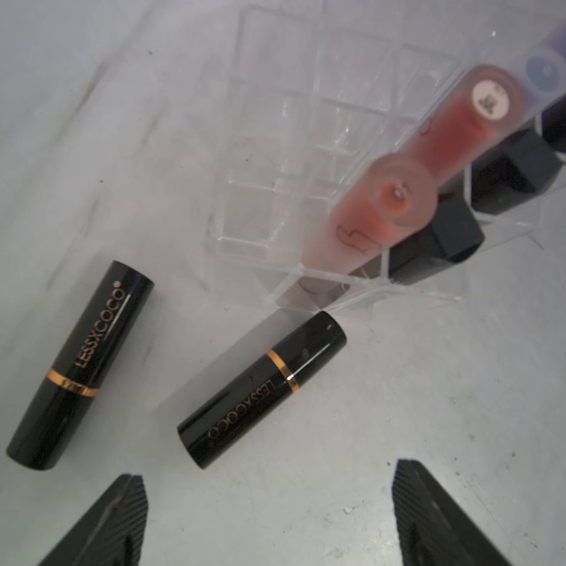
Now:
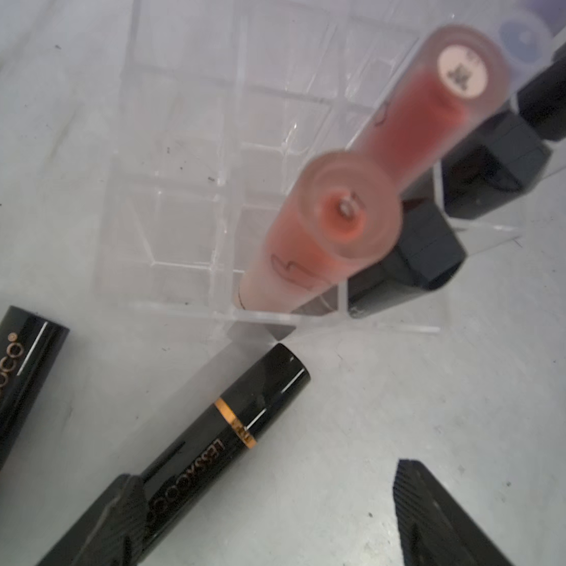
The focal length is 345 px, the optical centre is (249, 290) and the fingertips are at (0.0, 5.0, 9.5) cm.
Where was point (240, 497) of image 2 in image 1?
[280, 435]
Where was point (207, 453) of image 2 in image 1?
[261, 390]
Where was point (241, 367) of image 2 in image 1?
[286, 329]
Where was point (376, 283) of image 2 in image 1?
[411, 257]
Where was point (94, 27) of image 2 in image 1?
[180, 36]
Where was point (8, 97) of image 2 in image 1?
[110, 93]
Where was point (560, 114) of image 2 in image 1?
out of view
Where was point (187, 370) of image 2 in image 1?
[242, 327]
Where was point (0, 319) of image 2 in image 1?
[104, 270]
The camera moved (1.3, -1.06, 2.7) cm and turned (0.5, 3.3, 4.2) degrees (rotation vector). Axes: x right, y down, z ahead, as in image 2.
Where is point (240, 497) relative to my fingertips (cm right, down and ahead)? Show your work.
Match in image 1: (280, 435)
Lens distortion: small
Without the rotation = (280, 435) rotated by (-0.5, -3.3, -4.2) degrees = (271, 436)
Shift in y = 436 - 497 = -61 px
Pixels from centre = 436 - 290 = 146 px
Depth = (focal length · move down - pixels from centre · move ahead) / shift = (345 · (-1.06) - 146 · 2.7) / (-61) = (-365.7 - 394.2) / (-61) = -759.9 / (-61) = 12.5 cm
Right of the camera ≈ -0.3 cm
Down from the camera ≈ 7.0 cm
From the fingertips = (right, down, depth) - fingertips = (-0.3, 7.0, 12.5) - (0.0, 5.0, 9.5) = (-0.3, 2.0, 3.0) cm
Between the fingers? no
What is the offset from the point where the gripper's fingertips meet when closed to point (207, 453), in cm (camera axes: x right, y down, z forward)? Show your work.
Match in image 1: (261, 390)
Lens distortion: small
Without the rotation = (261, 390) rotated by (-0.5, -3.3, -4.2) degrees = (249, 393)
Shift in y = 393 - 453 = -60 px
Pixels from centre = 393 - 290 = 103 px
Depth = (focal length · move down - pixels from centre · move ahead) / shift = (345 · (-1.06) - 103 · 2.7) / (-60) = (-365.7 - 278.1) / (-60) = -643.8 / (-60) = 10.7 cm
Right of the camera ≈ -1.3 cm
Down from the camera ≈ 4.8 cm
From the fingertips = (right, down, depth) - fingertips = (-1.3, 4.8, 10.7) - (0.0, 5.0, 9.5) = (-1.3, -0.2, 1.2) cm
Between the fingers? maybe
